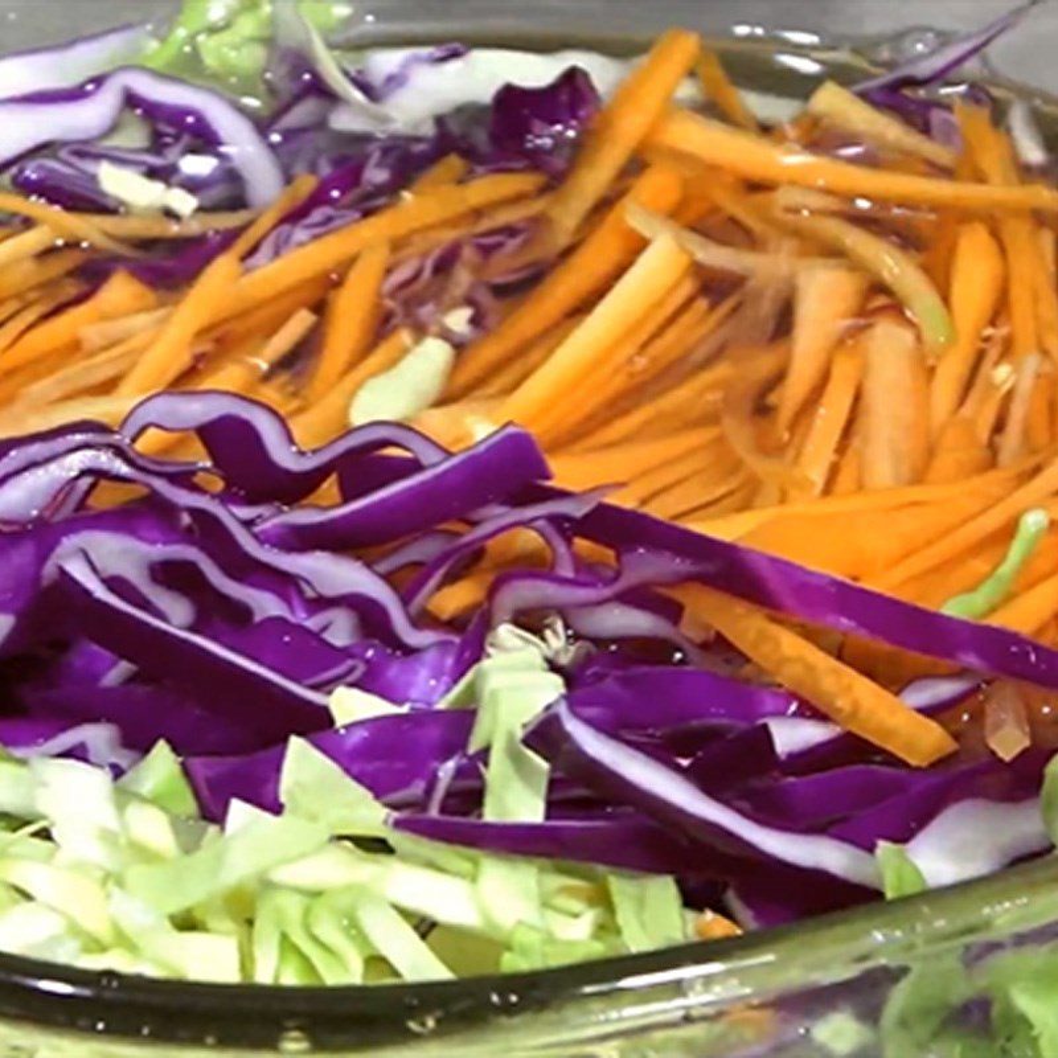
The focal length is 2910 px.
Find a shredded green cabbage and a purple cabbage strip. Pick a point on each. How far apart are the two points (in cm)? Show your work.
Shredded green cabbage: at (1003, 571), depth ~ 37.8 cm
Purple cabbage strip: at (687, 802), depth ~ 34.0 cm
Difference in the image plane ~ 5.0 cm
Depth difference = 37.8 - 34.0 = 3.8 cm
Total distance = sqrt(difference in the image plane**2 + depth difference**2) = sqrt(5.0**2 + 3.8**2) = 6.3 cm
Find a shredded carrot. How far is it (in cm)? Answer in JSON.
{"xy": [373, 234], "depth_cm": 45.6}
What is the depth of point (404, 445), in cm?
39.5
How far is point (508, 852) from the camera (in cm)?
33.9
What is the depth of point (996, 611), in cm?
37.7
